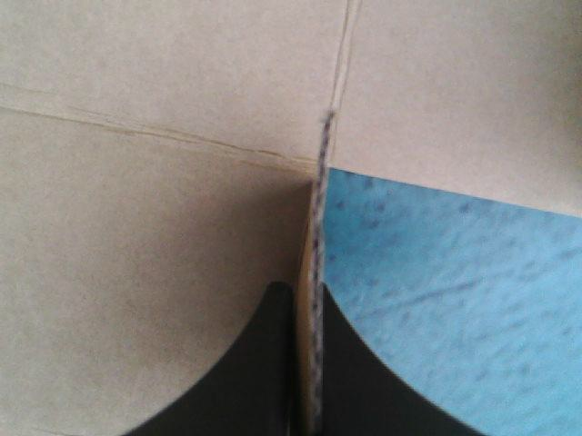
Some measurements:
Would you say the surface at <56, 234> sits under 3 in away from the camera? no
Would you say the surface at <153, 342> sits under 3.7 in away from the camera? no
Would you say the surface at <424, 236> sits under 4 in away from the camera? no
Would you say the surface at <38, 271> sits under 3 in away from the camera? no
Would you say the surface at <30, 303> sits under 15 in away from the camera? yes
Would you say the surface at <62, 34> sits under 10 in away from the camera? yes
